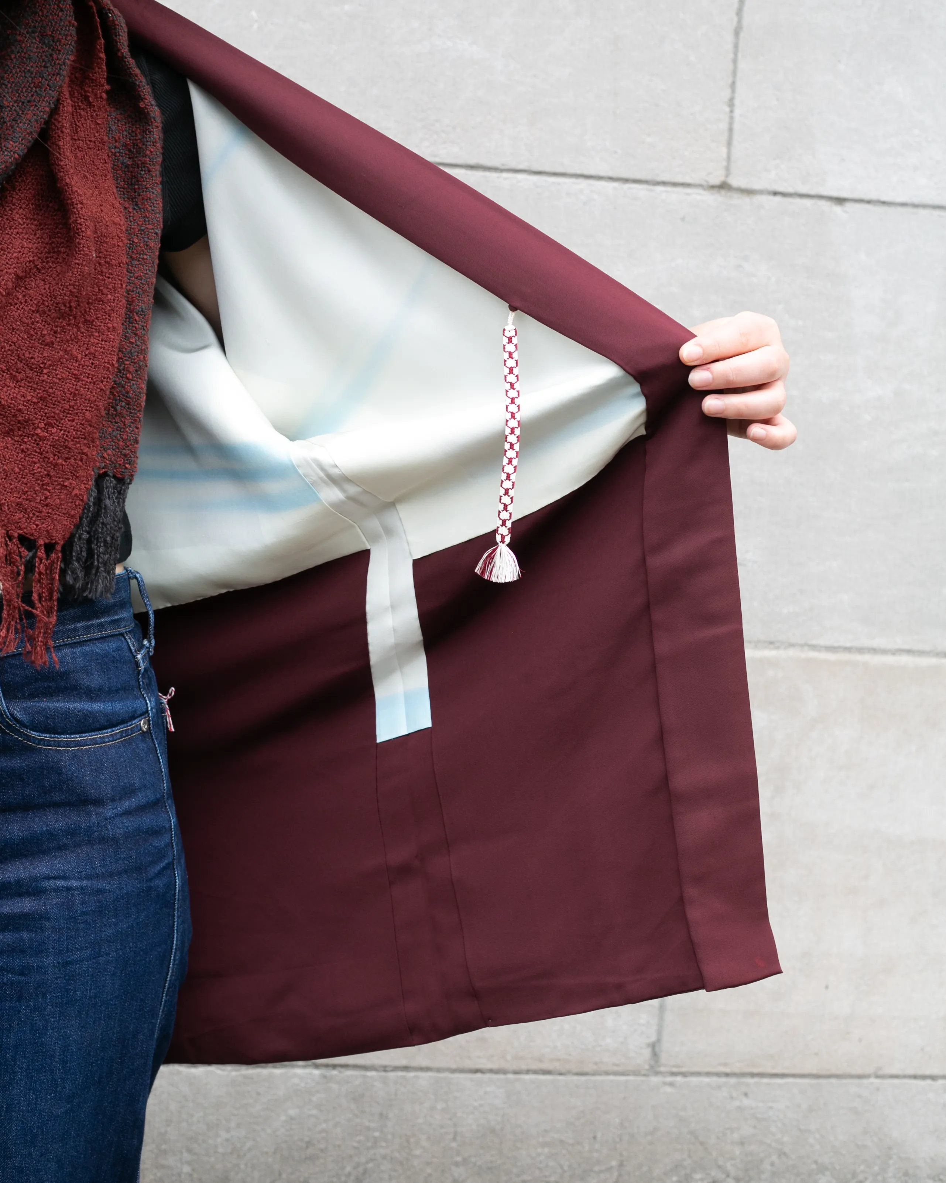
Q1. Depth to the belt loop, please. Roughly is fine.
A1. Approximately 37 inches.

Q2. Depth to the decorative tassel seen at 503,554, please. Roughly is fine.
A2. Approximately 38 inches.

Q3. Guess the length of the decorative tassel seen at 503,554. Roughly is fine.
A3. Approximately 7 inches.

